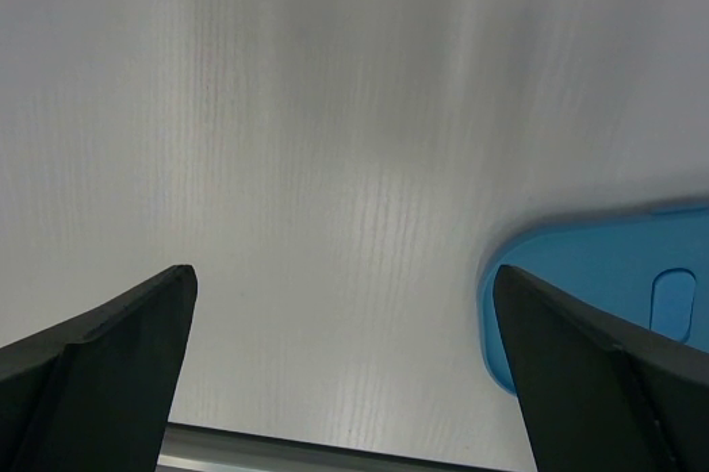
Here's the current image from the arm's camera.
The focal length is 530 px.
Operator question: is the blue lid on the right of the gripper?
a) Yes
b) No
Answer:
a
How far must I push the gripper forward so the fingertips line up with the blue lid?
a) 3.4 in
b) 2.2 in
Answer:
b
